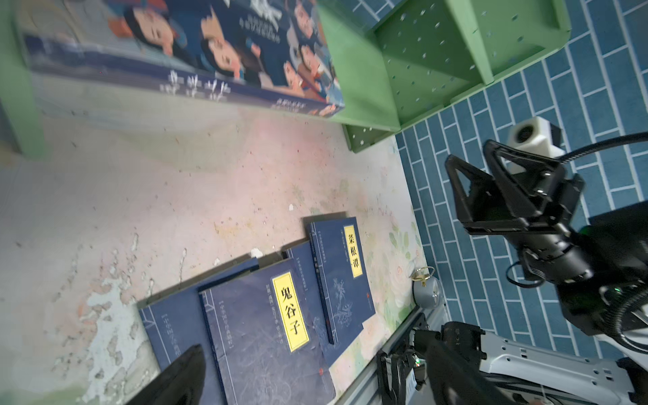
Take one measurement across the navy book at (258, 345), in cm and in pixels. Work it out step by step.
Actual span ≈ 12.9 cm
Edges: (216, 359), (314, 329)
Apparent span = √((314 − 216)² + (359 − 329)²) = 102 px
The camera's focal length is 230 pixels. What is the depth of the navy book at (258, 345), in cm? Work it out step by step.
Distance from the camera = focal length × actual span ÷ apparent span = 230 × 12.9 ÷ 102 = 29.1 cm
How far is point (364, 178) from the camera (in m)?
0.570
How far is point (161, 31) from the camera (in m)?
0.128
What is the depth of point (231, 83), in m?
0.156
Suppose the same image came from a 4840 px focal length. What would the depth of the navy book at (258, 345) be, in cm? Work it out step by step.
Distance from the camera = focal length × actual span ÷ apparent span = 4840 × 12.9 ÷ 102 = 612.1 cm
